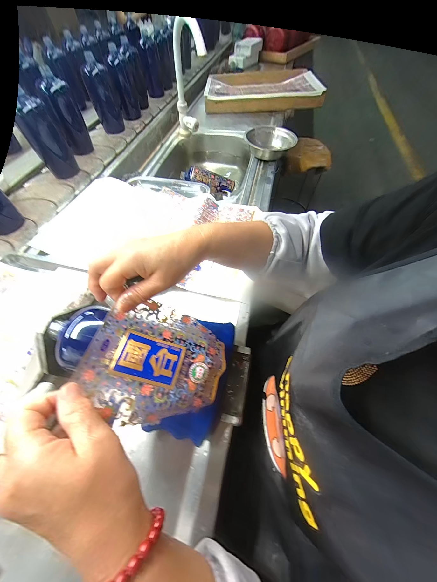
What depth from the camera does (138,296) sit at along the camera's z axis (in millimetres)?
216

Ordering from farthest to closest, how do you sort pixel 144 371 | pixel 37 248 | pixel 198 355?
pixel 37 248 > pixel 198 355 > pixel 144 371

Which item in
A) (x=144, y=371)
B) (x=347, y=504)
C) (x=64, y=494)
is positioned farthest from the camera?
(x=144, y=371)

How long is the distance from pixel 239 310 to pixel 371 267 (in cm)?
22.7

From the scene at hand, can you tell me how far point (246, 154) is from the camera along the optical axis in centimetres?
85.7

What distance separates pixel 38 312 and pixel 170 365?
29.3cm

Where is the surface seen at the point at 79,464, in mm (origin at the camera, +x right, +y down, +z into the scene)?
(-91, 114, 132)

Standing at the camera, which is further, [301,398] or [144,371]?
[144,371]

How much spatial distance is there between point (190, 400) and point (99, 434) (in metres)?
0.09

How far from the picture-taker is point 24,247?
0.45 m

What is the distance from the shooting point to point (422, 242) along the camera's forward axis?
171 mm

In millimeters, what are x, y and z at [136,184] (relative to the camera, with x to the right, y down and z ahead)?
(-244, -319, 600)

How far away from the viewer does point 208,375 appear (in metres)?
0.23

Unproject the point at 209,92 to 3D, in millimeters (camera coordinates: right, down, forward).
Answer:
(-41, -937, 946)

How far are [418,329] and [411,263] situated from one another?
0.249 ft

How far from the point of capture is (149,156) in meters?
0.79

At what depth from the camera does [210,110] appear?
1.03m

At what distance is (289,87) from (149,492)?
149.3 centimetres

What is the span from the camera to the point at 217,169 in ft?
2.83

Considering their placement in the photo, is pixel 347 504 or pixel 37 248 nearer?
pixel 347 504

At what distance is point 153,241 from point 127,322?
95 mm

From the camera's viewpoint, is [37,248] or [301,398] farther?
[37,248]

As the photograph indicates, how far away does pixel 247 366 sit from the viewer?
0.31 meters
